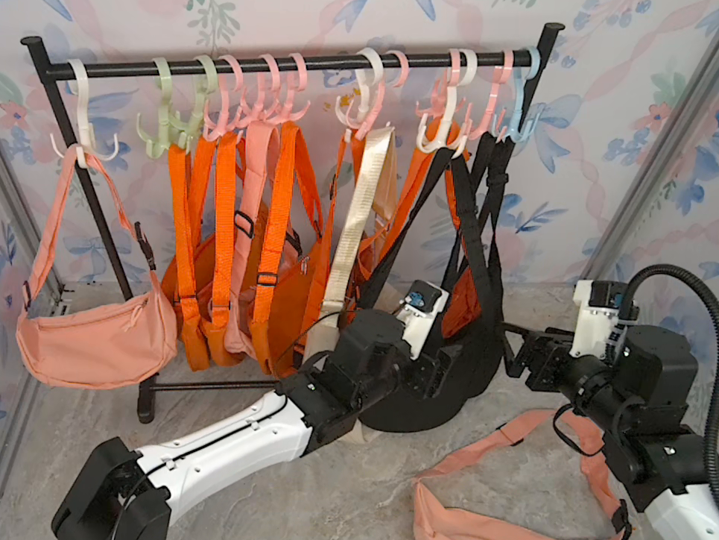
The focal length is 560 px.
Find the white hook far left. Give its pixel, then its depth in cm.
(87, 145), 73.2 cm
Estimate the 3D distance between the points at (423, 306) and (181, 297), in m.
0.387
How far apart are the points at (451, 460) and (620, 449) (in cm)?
42.6
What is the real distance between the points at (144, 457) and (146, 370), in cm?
46.1
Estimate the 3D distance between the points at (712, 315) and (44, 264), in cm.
79.3
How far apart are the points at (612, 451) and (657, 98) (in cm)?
71.9
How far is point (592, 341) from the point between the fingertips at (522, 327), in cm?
10.9
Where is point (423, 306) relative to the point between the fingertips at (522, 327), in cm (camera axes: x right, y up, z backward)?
-15.6, 2.3, 9.1
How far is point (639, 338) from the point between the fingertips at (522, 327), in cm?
19.7
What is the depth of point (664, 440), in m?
0.541
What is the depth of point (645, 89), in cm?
93.1
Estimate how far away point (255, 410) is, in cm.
57.1
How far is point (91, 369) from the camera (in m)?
0.944
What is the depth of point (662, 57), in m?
0.885
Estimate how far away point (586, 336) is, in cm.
64.9
